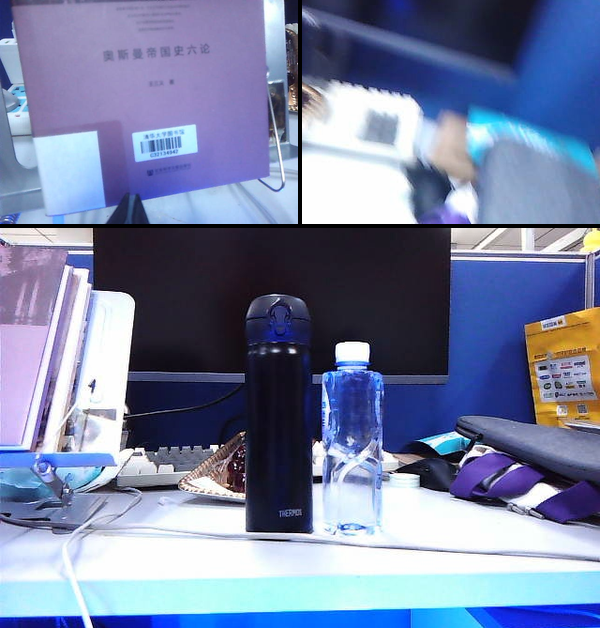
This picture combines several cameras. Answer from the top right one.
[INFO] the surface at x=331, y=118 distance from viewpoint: 58.2 centimetres.
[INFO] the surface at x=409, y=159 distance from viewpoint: 57.2 centimetres.
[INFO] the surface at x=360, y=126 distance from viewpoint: 58.3 centimetres.
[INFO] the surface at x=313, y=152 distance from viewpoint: 56.2 centimetres.
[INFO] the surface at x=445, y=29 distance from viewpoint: 54.3 centimetres.
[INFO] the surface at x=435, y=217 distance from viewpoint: 42.8 centimetres.
